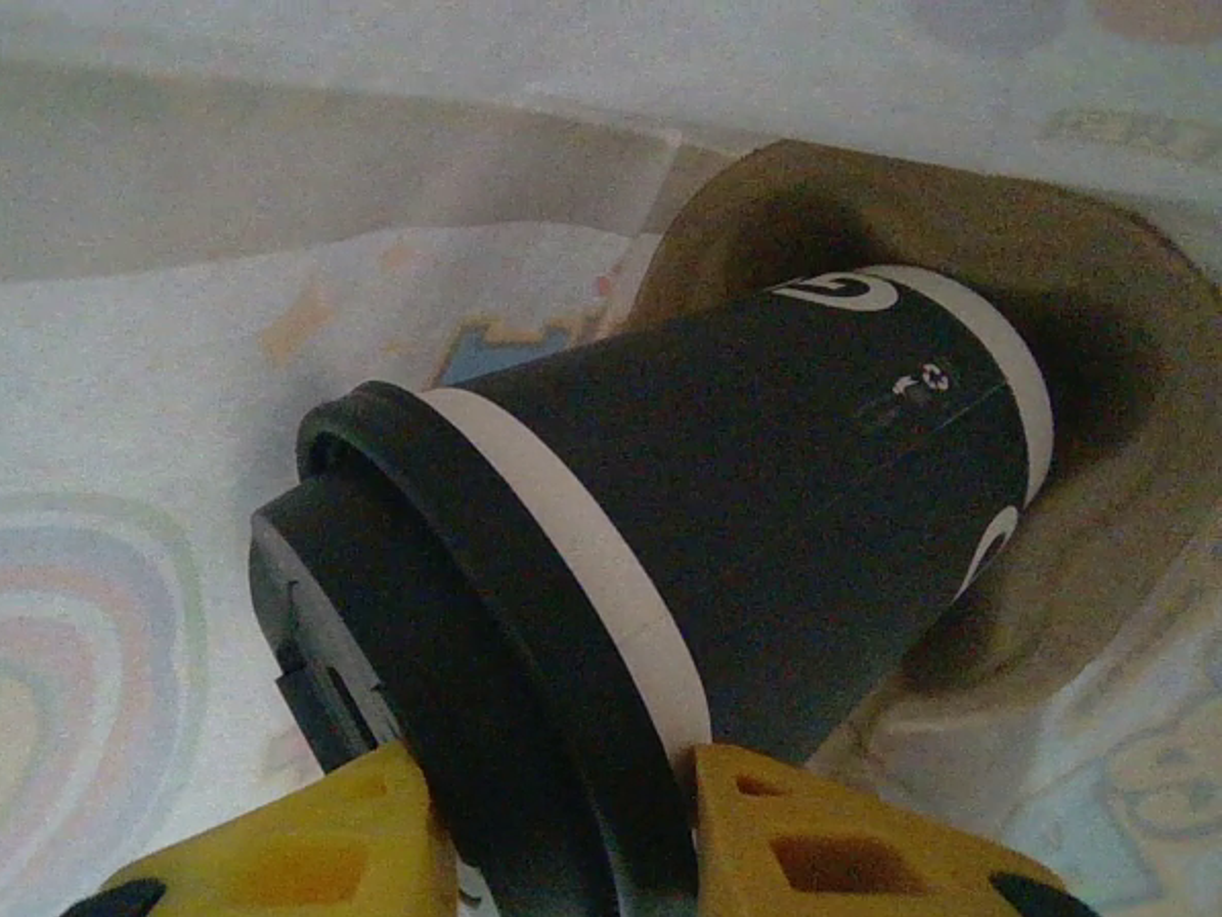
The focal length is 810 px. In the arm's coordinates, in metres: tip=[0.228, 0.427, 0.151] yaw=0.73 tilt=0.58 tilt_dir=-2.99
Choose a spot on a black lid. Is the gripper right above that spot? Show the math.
Black lid: at (426, 678)
Going straight down, the gripper lands at: (570, 797)
Offset right in the image ≈ -0.010 m
Offset up in the image ≈ 0.017 m
Image right, in the arm's axes = (cos(yaw), sin(yaw)) = (cos(0.73), sin(0.73)) = (0.745, 0.667)
Image up, in the arm's axes = (-sin(yaw), cos(yaw)) = (-0.667, 0.745)
Move = offset right · image right + offset up · image up = -0.010 · (0.745, 0.667) + 0.017 · (-0.667, 0.745) = (-0.019, 0.006) m
New position = tip + move = (0.228, 0.427) + (-0.019, 0.006) = (0.209, 0.433) m
Length of the move = √((-0.019)² + 0.006²) = 0.01992 m
Lined up (within 0.02 m)? 0.01992 < 0.02, so yes
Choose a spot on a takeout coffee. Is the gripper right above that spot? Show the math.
Takeout coffee: at (731, 514)
Going straight down, the gripper lands at: (570, 797)
Offset right in the image ≈ 0.012 m
Offset up in the image ≈ 0.030 m
Image right, in the arm's axes = (cos(yaw), sin(yaw)) = (cos(0.73), sin(0.73)) = (0.745, 0.667)
Image up, in the arm's axes = (-sin(yaw), cos(yaw)) = (-0.667, 0.745)
Move = offset right · image right + offset up · image up = 0.012 · (0.745, 0.667) + 0.030 · (-0.667, 0.745) = (-0.011, 0.030) m
New position = tip + move = (0.228, 0.427) + (-0.011, 0.030) = (0.217, 0.457) m
Length of the move = √((-0.011)² + 0.030²) = 0.032 m
Lined up (within 0.02 m)? 0.032 ≥ 0.02, so no
